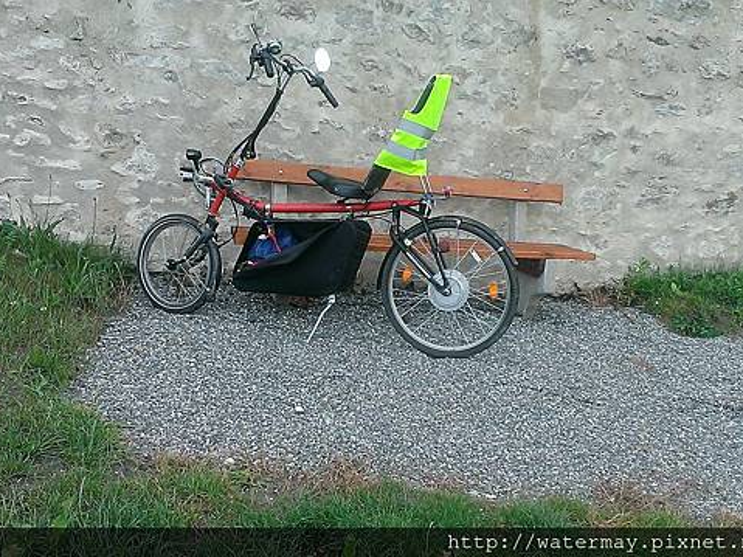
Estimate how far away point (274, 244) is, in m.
5.094
